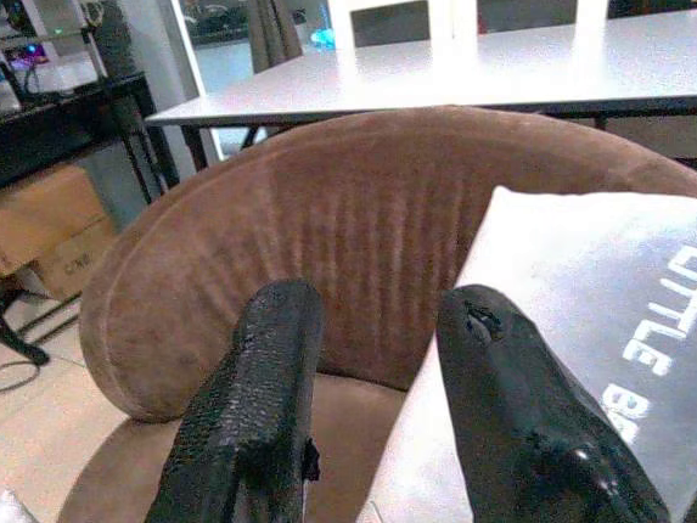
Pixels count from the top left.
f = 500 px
Prompt: Quick one: depth of the pillow at (603, 307)? Answer in a sentence.
Response: The pillow at (603, 307) has a depth from the camera of 13.0 inches.

Prompt: Quick one: depth of pixel (99, 330)? Answer in a sentence.
Response: Pixel (99, 330) has a depth from the camera of 27.7 inches.

Prompt: Quick one: depth of pixel (640, 410)? Answer in a sentence.
Response: Pixel (640, 410) has a depth from the camera of 12.0 inches.

Prompt: Quick one: depth of pixel (215, 114)? Answer in a sentence.
Response: Pixel (215, 114) has a depth from the camera of 38.9 inches.

Prompt: Quick one: depth of pixel (550, 275)? Answer in a sentence.
Response: Pixel (550, 275) has a depth from the camera of 14.8 inches.

